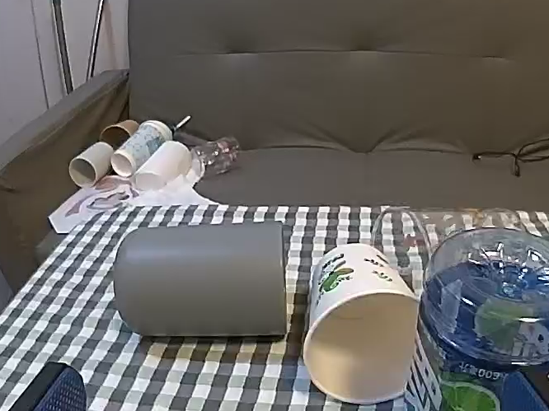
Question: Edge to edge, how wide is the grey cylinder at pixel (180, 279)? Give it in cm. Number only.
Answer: 6.7

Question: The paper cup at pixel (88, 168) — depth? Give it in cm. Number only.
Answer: 101.8

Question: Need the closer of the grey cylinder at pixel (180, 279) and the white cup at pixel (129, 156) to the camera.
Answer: grey cylinder

